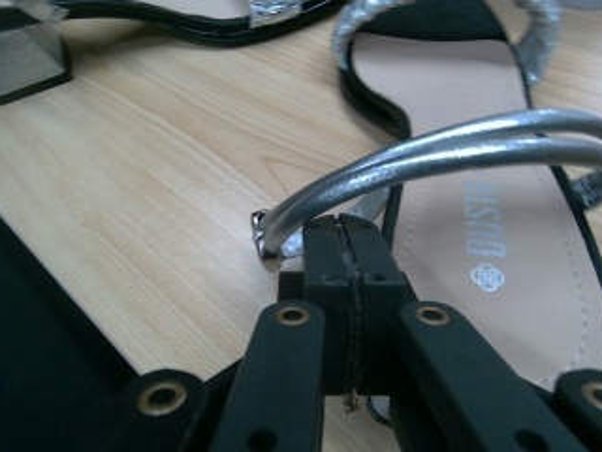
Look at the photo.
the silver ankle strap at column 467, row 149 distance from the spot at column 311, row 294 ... 4cm.
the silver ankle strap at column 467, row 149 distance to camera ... 8cm.
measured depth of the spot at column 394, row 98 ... 18cm.
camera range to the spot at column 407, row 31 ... 21cm.
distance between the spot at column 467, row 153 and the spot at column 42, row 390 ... 23cm.
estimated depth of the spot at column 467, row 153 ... 8cm.
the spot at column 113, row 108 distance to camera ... 23cm.
